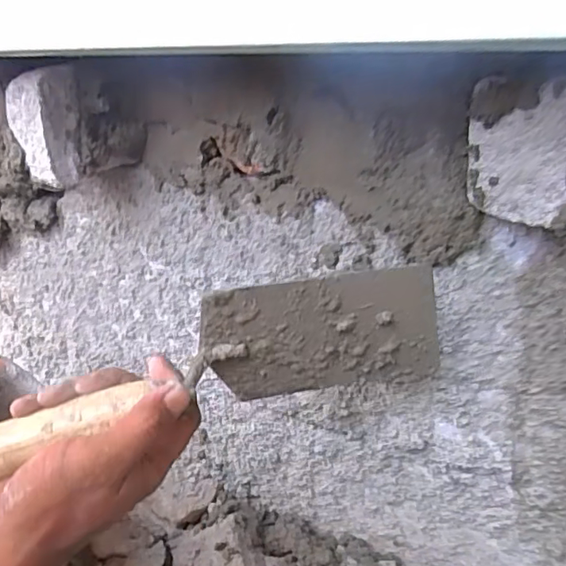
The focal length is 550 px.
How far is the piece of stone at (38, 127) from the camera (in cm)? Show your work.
Opposite edges: (37, 68), (52, 191)
Actual size: about 8.4 cm
Size in pixels = sqrt((52 - 37)^2 + (191 - 68)^2) = 124 px
Distance from the camera = focal length * actual size / size in pixels = 550 * 8.4 / 124 = 37.3 cm
